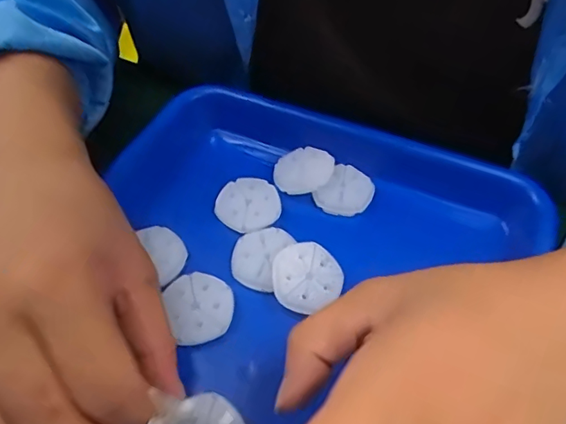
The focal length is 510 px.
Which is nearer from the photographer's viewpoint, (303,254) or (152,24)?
(303,254)

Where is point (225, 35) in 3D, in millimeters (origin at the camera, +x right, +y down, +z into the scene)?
(-38, -118, 341)

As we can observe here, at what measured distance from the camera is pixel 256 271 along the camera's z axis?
0.28 meters

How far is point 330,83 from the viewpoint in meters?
0.34

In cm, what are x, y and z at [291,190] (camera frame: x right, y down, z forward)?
(0.5, -1.3, 31.3)

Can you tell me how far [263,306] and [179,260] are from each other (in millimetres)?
55

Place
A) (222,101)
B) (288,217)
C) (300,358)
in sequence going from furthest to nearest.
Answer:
(222,101) → (288,217) → (300,358)

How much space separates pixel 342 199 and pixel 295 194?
2.9cm

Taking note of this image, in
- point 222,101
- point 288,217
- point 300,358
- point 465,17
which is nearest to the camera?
point 300,358

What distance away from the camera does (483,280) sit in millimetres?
197

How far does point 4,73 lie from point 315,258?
0.619 feet

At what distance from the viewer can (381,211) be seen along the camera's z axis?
0.32 meters

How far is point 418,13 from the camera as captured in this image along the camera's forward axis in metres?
0.27

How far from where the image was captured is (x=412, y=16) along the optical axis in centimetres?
27.5

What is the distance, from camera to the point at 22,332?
0.585 ft

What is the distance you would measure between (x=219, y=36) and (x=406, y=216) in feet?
0.57

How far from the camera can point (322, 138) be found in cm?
34.7

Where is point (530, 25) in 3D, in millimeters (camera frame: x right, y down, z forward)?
(125, -94, 253)

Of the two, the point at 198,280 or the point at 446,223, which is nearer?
the point at 198,280

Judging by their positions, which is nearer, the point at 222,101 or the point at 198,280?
the point at 198,280

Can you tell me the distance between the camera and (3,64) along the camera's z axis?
27.2 centimetres

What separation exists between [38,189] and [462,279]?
18.4cm

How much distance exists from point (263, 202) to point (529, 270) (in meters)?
0.15
